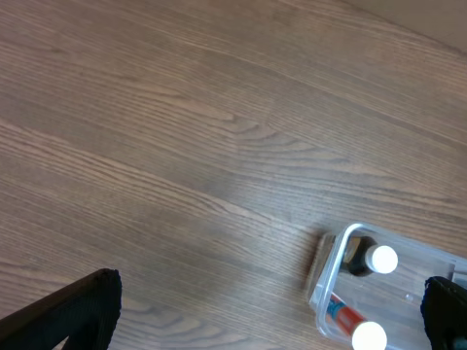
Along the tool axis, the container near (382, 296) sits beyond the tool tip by 10.4 inches.
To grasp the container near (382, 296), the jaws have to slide right.
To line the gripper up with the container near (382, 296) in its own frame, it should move 6.4 inches right and 11.3 inches down.
